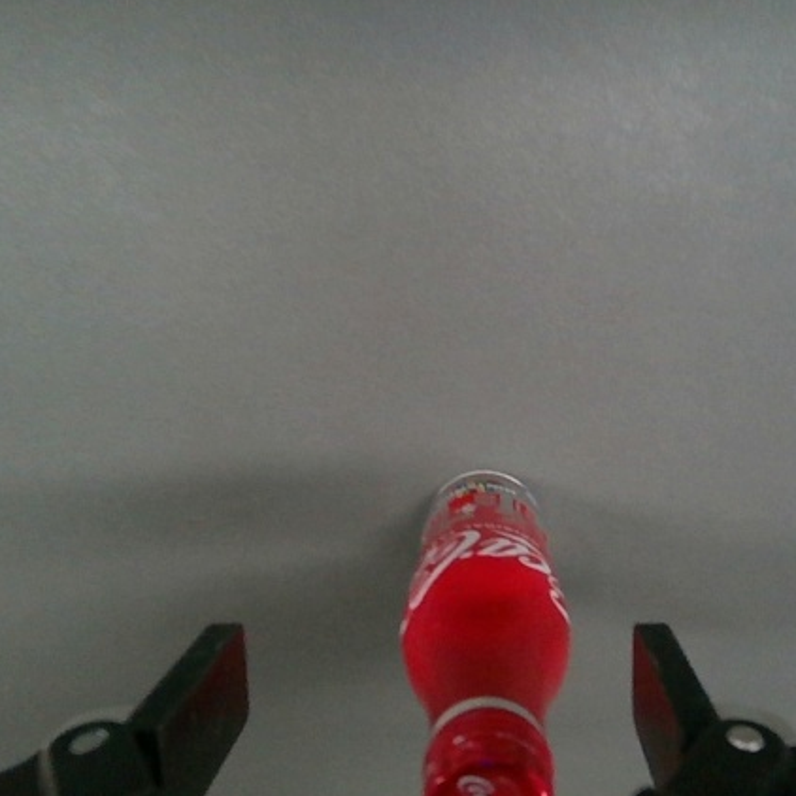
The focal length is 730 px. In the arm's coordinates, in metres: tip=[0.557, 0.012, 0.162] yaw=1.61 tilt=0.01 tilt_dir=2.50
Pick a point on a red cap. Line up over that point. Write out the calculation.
Red cap: at (487, 759)
Spot straight below the gripper: (454, 467)
Gap right in the image: about 0.011 m
Gap up in the image: about -0.019 m
Image right, in the arm's axes = (cos(yaw), sin(yaw)) = (cos(1.61), sin(1.61)) = (-0.039, 0.999)
Image up, in the arm's axes = (-sin(yaw), cos(yaw)) = (-0.999, -0.039)
Move = gap right * image right + gap up * image up = 0.011 * (-0.039, 0.999) + (-0.019) * (-0.999, -0.039) = (0.019, 0.012) m
Goal = tip + move = (0.557, 0.012) + (0.019, 0.012) = (0.576, 0.024) m
Length of the move = sqrt(0.019^2 + 0.012^2) = 0.022 m
Already lined up (within 0.02 m)? 0.022 >= 0.02, so no
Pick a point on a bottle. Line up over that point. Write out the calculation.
Bottle: at (487, 617)
Spot straight below the gripper: (454, 467)
Gap right in the image: about 0.012 m
Gap up in the image: about -0.011 m
Image right, in the arm's axes = (cos(yaw), sin(yaw)) = (cos(1.61), sin(1.61)) = (-0.039, 0.999)
Image up, in the arm's axes = (-sin(yaw), cos(yaw)) = (-0.999, -0.039)
Move = gap right * image right + gap up * image up = 0.012 * (-0.039, 0.999) + (-0.011) * (-0.999, -0.039) = (0.011, 0.012) m
Goal = tip + move = (0.557, 0.012) + (0.011, 0.012) = (0.568, 0.024) m
Length of the move = sqrt(0.011^2 + 0.012^2) = 0.016 m
Already lined up (within 0.02 m)? 0.016 < 0.02, so yes
